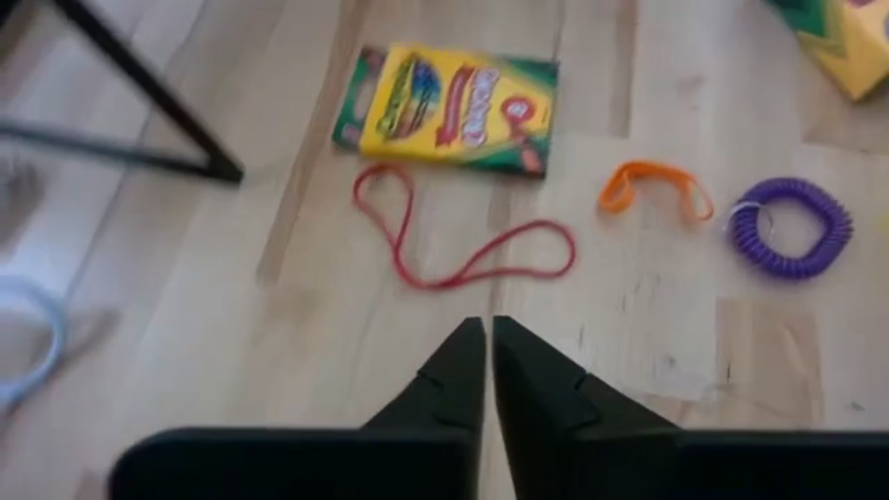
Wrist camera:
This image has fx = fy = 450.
If a marble started at the purple coil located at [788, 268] and rolled straight toward the right edge of the photo, would it cross the photo's centre line? Return JSON.
Answer: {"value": "no"}
Which direction, right or left, would a camera pan that heads toward the purple coil? Return JSON.
Answer: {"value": "right"}
